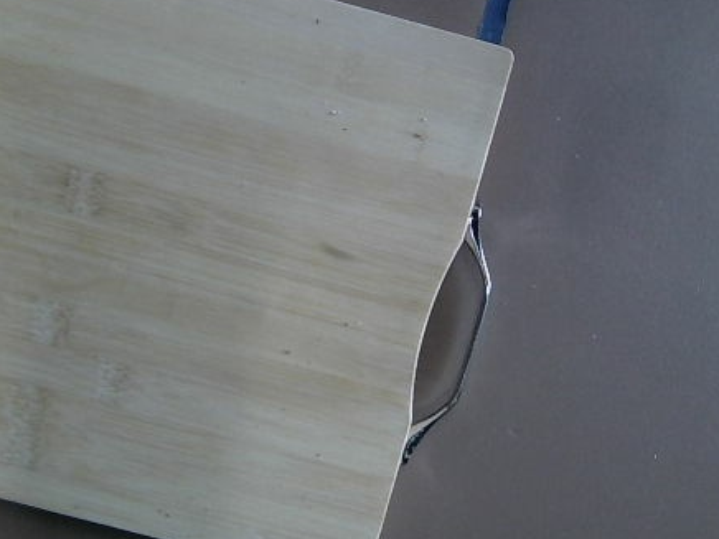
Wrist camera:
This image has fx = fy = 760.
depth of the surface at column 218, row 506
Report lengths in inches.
Roughly 13.5 inches

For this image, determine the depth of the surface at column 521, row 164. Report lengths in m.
Roughly 0.333 meters

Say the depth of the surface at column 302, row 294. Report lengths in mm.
Roughly 328 millimeters

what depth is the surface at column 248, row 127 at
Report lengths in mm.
Roughly 320 millimeters

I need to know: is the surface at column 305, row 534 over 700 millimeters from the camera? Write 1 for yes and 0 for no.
0

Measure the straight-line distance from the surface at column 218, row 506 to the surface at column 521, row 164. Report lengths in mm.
Roughly 203 millimeters

